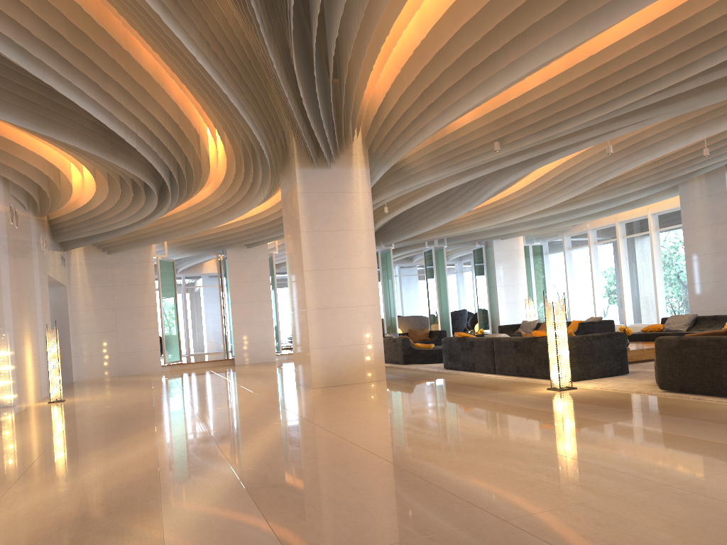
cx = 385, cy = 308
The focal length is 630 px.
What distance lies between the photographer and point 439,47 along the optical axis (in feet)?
22.2

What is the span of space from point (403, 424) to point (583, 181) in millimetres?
9594

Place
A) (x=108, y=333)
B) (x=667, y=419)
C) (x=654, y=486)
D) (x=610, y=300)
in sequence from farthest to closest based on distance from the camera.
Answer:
(x=610, y=300), (x=108, y=333), (x=667, y=419), (x=654, y=486)

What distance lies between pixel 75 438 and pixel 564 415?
498 cm

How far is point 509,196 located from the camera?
16.3 m

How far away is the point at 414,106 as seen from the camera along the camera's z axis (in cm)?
846

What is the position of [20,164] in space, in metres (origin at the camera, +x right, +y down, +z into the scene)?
(-5.72, -2.26, 9.89)

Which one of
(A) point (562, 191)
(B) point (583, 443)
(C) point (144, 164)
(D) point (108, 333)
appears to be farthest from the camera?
(D) point (108, 333)

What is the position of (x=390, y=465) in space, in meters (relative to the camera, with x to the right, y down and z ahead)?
(0.03, 1.06, 4.26)

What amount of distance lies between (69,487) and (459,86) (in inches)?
233

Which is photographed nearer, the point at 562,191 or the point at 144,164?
the point at 144,164

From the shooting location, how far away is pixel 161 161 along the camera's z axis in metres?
9.84

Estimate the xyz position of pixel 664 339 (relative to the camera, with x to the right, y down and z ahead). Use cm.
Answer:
(287, 32, 646)

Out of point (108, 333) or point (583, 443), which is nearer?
point (583, 443)

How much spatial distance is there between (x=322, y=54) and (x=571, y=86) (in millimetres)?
3559

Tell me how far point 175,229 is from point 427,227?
699 centimetres

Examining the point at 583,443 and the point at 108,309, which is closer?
the point at 583,443

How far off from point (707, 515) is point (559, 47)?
4.97 metres

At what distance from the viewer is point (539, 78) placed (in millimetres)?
8280

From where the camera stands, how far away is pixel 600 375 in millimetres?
8114

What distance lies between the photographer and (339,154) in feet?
33.0

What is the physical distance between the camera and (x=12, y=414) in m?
9.49

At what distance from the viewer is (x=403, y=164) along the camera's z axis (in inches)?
463
